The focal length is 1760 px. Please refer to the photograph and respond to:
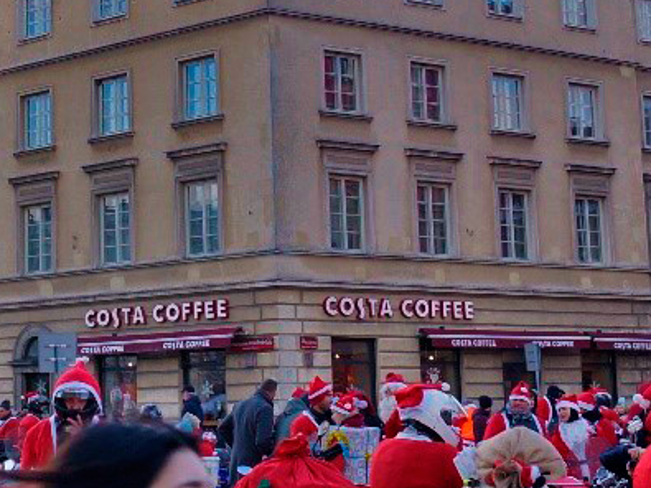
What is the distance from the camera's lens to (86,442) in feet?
10.7

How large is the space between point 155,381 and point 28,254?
5.45m

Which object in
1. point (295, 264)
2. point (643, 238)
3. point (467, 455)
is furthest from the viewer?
point (643, 238)

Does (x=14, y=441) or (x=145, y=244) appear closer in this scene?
(x=14, y=441)

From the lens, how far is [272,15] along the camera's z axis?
38.0 m

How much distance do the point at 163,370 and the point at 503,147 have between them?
31.5 feet

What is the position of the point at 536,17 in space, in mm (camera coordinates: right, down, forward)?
(5047, -5494, 43374)

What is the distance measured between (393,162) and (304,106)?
9.00ft

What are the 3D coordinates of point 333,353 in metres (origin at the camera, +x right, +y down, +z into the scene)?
(0.14, 2.32, 38.24)

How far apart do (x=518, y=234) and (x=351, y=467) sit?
23.7 meters

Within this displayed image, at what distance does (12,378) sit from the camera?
42.8m

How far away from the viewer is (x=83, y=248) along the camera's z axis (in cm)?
4159

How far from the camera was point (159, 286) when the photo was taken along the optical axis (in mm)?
39642

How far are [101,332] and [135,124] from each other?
16.0 feet

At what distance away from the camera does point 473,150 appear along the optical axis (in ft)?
136

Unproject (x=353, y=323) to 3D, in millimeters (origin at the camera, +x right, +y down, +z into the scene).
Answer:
(566, 1702, 38541)

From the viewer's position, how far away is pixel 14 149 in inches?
1707

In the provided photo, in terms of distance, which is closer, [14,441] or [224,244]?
[14,441]

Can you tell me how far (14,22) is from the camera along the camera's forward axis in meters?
43.7

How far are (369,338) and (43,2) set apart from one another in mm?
12043

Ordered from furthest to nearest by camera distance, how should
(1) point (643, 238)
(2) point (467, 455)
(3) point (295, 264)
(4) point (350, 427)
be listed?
1. (1) point (643, 238)
2. (3) point (295, 264)
3. (4) point (350, 427)
4. (2) point (467, 455)

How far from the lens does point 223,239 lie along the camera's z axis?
3861 cm

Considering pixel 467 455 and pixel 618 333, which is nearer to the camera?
pixel 467 455
